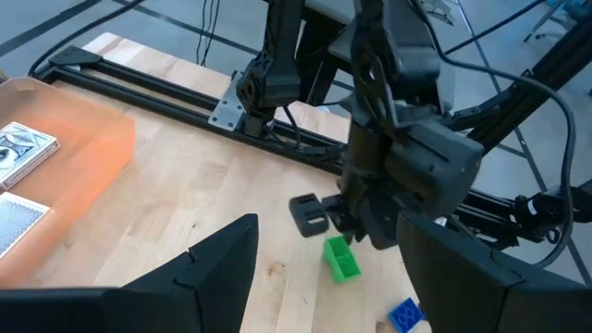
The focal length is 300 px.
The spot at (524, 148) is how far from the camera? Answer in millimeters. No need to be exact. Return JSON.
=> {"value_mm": 2473}
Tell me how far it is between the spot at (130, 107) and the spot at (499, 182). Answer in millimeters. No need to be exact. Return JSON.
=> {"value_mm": 2347}
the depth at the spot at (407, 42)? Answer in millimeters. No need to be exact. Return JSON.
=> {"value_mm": 258}
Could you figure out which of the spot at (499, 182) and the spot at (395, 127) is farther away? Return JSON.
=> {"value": "spot at (499, 182)"}
